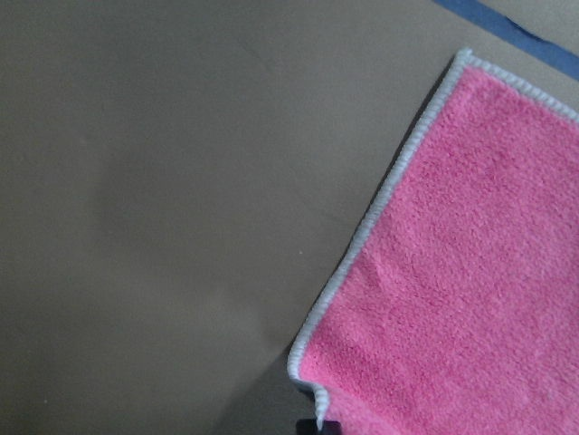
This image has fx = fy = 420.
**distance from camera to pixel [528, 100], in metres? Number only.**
0.199

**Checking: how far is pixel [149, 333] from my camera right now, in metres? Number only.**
0.205

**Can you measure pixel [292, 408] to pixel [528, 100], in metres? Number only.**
0.186

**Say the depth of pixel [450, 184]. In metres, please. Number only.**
0.200

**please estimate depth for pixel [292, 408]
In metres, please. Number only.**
0.206

